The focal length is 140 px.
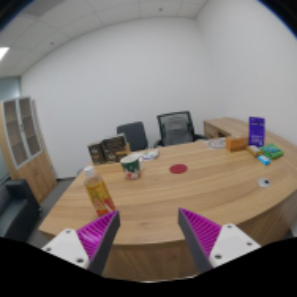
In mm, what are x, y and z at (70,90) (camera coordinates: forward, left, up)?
(1758, 1212, 919)

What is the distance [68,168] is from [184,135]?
2020 mm

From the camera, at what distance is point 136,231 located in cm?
35.0

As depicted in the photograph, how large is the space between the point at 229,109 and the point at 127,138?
59.00 inches

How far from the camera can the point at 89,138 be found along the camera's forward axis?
6.617 ft

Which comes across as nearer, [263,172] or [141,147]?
[263,172]

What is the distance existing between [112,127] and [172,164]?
4.826 ft

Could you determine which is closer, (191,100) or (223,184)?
(223,184)

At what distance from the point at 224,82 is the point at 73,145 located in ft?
8.263

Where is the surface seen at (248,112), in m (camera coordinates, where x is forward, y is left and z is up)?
(1.249, -1.164, 0.437)

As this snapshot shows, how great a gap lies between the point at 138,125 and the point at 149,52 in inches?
43.13

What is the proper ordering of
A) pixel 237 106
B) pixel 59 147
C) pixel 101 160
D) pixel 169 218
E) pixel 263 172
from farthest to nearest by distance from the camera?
pixel 59 147 > pixel 237 106 > pixel 101 160 > pixel 263 172 > pixel 169 218

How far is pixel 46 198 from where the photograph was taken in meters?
1.793

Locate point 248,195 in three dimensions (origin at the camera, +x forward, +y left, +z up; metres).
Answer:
(0.373, -0.360, -0.160)

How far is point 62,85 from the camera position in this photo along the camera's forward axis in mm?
1720

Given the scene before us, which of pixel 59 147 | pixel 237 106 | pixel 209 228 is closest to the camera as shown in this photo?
pixel 209 228

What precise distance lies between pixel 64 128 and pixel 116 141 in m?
1.663

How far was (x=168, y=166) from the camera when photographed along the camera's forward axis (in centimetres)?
70.6

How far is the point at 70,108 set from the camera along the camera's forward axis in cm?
185.1

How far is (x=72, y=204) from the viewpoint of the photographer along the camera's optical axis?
1.674ft

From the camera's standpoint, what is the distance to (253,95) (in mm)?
1057

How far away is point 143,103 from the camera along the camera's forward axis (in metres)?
1.873

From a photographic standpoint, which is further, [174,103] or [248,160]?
[174,103]
